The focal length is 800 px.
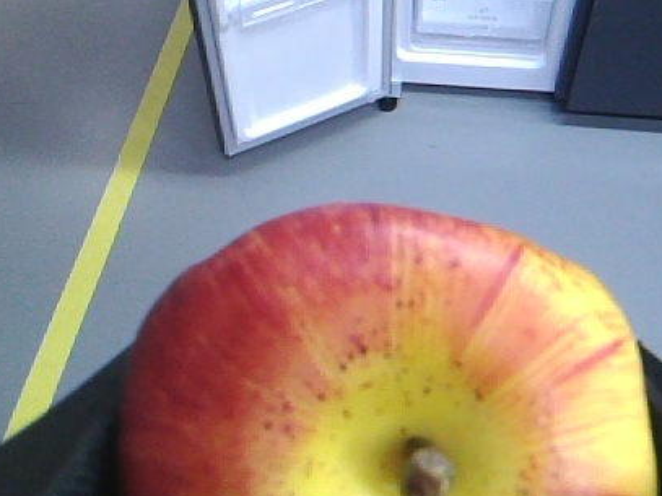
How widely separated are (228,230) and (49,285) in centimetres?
32.9

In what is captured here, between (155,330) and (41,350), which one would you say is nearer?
(155,330)

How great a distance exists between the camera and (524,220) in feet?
5.084

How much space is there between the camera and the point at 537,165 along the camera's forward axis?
5.349 ft

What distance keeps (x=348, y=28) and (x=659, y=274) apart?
746 millimetres

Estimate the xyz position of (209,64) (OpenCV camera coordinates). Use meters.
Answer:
(-0.214, -0.323, 1.415)

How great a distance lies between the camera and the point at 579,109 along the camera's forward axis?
1.661 m

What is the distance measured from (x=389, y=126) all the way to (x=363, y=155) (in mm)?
102

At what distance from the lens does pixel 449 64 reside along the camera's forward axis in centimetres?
170.7

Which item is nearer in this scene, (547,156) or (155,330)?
(155,330)

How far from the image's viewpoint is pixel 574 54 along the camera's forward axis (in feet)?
5.155

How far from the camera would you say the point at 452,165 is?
1640 mm

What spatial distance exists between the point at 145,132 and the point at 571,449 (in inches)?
67.54

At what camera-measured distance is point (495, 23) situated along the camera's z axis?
1658mm

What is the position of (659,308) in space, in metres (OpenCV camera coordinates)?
(0.591, 0.109, 1.421)

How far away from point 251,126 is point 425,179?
0.364m

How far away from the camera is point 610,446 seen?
0.088 m

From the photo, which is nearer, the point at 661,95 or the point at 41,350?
the point at 41,350

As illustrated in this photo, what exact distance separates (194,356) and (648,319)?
144.4 centimetres

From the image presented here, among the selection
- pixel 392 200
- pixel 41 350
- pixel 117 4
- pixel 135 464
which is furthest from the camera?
pixel 117 4

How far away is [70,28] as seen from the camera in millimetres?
1948

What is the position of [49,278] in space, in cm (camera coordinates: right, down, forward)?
(-50.7, 5.4, 151.9)

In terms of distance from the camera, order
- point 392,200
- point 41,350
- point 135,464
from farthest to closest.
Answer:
1. point 392,200
2. point 41,350
3. point 135,464
